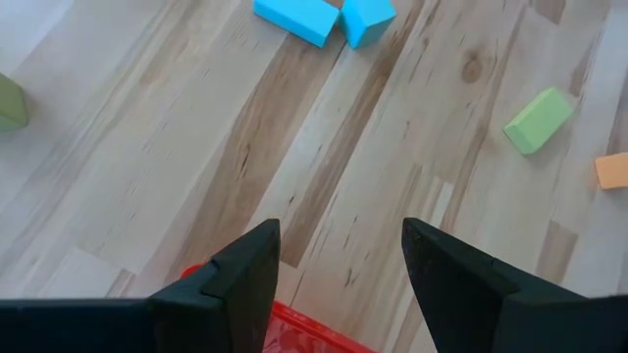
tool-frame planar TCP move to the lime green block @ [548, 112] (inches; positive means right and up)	+7.6, +0.7
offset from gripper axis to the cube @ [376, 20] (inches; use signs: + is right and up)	+1.3, +3.4
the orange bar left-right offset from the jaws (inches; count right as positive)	+10.0
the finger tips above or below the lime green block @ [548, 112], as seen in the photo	below
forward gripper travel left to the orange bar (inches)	6.9
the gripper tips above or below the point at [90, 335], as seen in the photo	above
